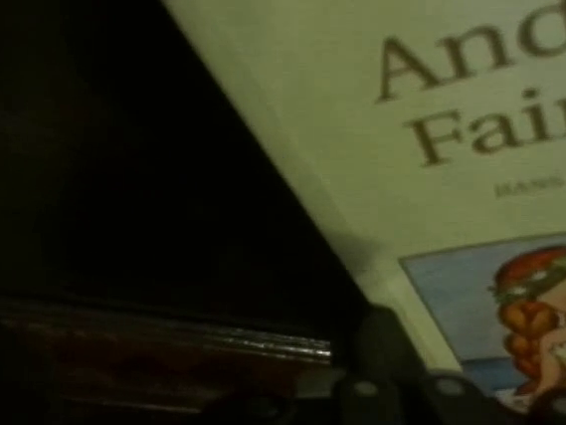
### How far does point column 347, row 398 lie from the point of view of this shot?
12.3 cm from the camera.

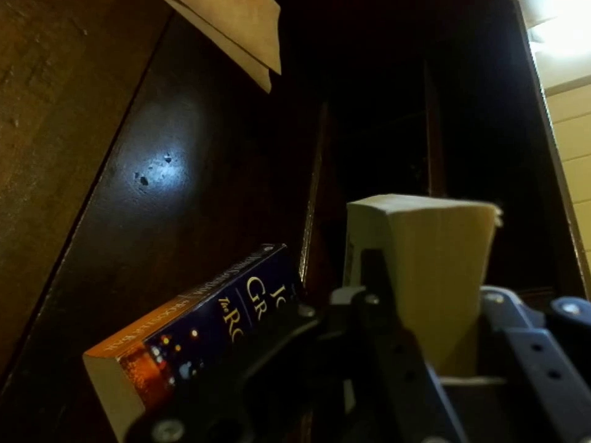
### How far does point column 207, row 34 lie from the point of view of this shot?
41.2 cm from the camera.

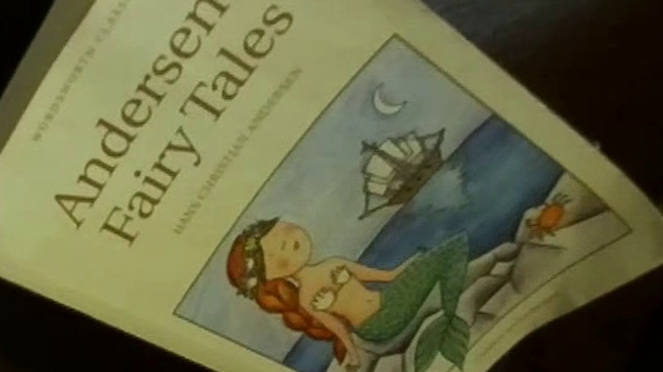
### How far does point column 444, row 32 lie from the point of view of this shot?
27.1 cm from the camera.

